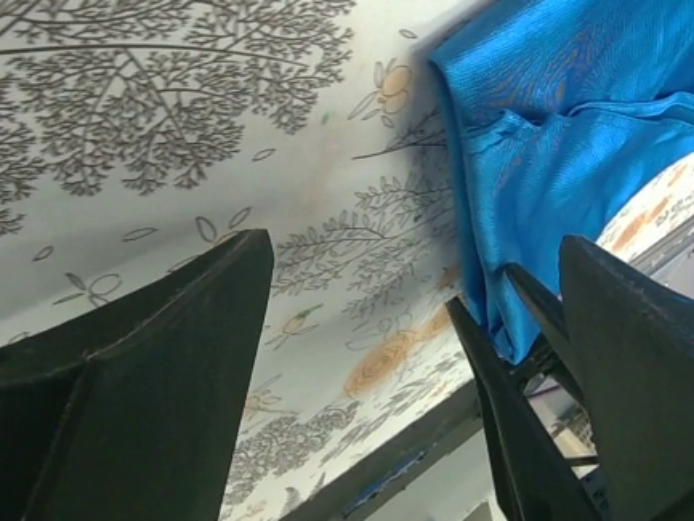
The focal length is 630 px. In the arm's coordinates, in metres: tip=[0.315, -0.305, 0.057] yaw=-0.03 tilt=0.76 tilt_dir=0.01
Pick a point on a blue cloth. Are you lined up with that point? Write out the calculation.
Blue cloth: pixel (600, 72)
Where the gripper would land if lowered straight down: (318, 162)
Error right in the image ~ 0.123 m
Error up in the image ~ -0.033 m, after correcting for the viewing angle (in raw pixels, the point is above the landing spot)
Image right, in the arm's axes = (cos(yaw), sin(yaw)) = (cos(-0.03), sin(-0.03)) = (1.000, -0.030)
Image up, in the arm's axes = (-sin(yaw), cos(yaw)) = (0.030, 1.000)
Move = error right * image right + error up * image up = 0.123 * (1.000, -0.030) + (-0.033) * (0.030, 1.000) = (0.122, -0.037) m
Goal = tip + move = (0.315, -0.305) + (0.122, -0.037) = (0.437, -0.342) m
Distance to move = sqrt(0.122**2 + (-0.037)**2) = 0.127 m
Lined up (within 0.02 m)? 0.127 >= 0.02, so no
